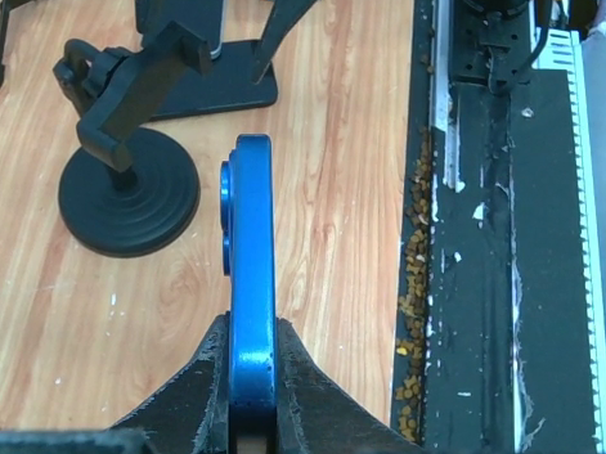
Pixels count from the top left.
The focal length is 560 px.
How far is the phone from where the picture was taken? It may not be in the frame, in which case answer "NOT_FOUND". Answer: About 4.0 inches.
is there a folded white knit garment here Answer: No.
